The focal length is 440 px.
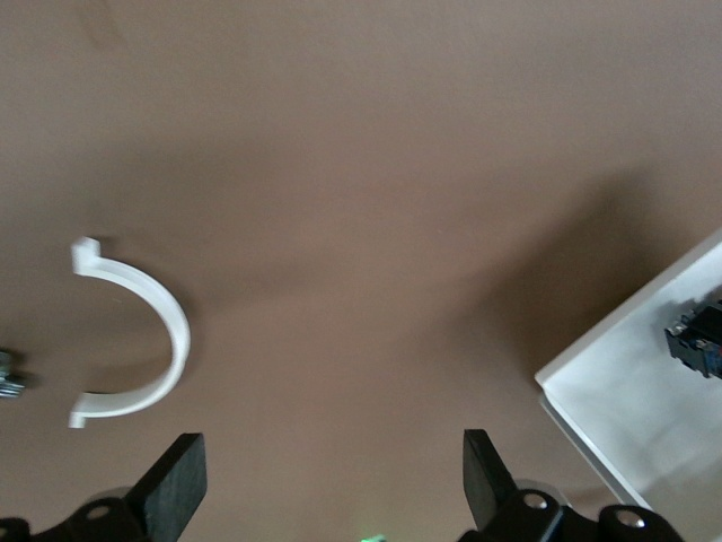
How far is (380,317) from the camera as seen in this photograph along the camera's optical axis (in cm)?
45.4

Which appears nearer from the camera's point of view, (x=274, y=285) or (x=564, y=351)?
(x=274, y=285)

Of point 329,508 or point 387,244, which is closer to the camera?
point 387,244

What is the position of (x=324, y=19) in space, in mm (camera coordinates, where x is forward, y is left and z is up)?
(332, 31, 196)

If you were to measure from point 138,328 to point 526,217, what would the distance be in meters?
0.392

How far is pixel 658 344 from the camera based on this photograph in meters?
0.489

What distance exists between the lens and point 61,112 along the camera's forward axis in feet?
1.084

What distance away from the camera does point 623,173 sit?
42.8 cm

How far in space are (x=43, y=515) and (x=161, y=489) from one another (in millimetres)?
529

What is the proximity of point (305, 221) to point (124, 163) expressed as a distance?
6.06 inches

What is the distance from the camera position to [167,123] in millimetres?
345

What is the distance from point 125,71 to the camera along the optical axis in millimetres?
326

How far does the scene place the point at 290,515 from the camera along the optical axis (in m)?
0.559

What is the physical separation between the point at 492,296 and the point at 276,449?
0.302 m

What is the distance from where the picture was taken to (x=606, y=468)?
416 mm

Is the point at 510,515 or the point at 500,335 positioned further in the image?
the point at 500,335

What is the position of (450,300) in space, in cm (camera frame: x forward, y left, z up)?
(46.0, -9.0, -2.6)
